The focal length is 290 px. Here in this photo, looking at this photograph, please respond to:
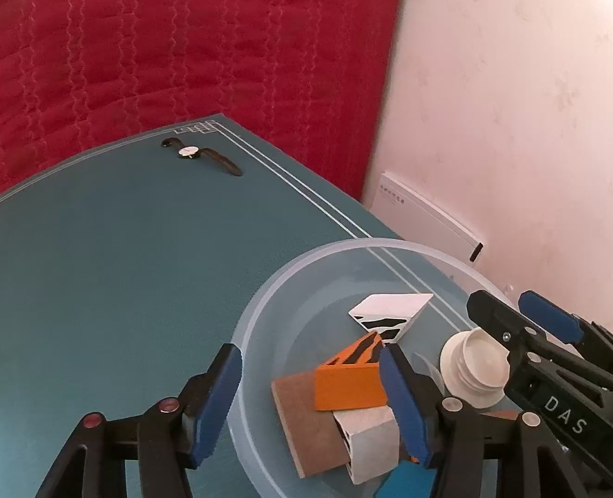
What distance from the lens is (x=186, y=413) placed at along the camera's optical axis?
6.7 cm

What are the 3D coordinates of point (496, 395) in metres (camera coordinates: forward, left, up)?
(0.153, -0.140, -0.104)

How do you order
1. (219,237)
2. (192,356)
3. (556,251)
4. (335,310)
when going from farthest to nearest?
(556,251), (219,237), (335,310), (192,356)

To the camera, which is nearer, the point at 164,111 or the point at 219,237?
the point at 219,237

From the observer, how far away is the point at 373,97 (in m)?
0.757

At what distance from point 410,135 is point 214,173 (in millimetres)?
660

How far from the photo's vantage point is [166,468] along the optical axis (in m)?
0.046

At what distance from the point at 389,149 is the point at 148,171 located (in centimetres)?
74.5

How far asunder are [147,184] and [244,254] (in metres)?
0.188

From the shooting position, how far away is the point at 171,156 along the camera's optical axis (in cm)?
37.6

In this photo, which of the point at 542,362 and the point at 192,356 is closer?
the point at 542,362

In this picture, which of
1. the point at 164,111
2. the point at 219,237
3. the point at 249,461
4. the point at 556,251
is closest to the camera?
the point at 249,461

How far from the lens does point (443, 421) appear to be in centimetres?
6.4

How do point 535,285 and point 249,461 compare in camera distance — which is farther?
point 535,285

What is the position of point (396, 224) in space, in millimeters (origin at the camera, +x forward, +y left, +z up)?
(924, -303, 84)

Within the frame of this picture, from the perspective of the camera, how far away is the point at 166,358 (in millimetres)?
163

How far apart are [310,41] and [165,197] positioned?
0.515m

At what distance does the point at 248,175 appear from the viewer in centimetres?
34.8

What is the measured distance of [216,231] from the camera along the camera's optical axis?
0.262 metres

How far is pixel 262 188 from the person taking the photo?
32.8 cm

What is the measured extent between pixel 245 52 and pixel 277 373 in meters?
0.590

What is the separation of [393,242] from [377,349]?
10.4cm

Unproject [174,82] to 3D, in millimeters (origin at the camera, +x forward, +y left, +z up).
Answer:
(439, 253, 327)
